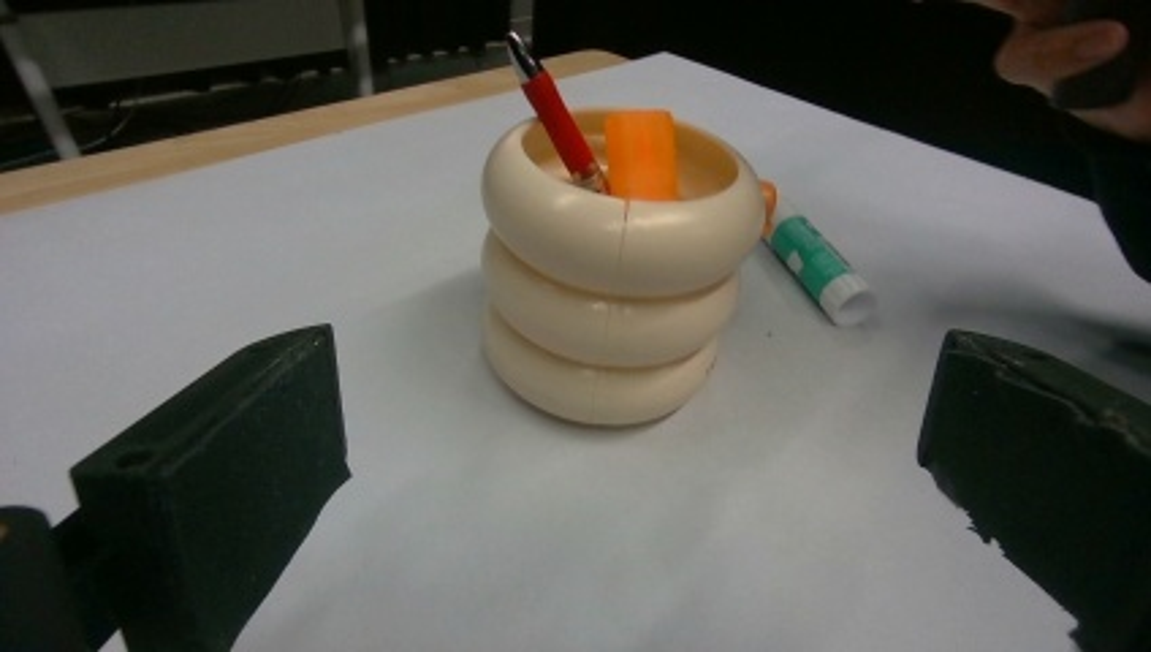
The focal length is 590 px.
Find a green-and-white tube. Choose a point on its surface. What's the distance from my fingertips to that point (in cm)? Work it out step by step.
Where the fingertips would meet: at (625, 365), depth: about 11.4 cm
Green-and-white tube: at (815, 256), depth: about 31.9 cm
Ahead = object depth - fingertip depth = 31.9 - 11.4 = 20.5 cm
Right of the fingertips: about 12.1 cm
Down from the fingertips: about -4.6 cm
Straight-line distance = sqrt(ahead^2 + right^2 + down^2) = sqrt(20.5^2 + 12.1^2 + (-4.6)^2) = 24.2 cm
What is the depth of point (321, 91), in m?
2.006
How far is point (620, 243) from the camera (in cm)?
18.1
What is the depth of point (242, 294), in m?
0.280
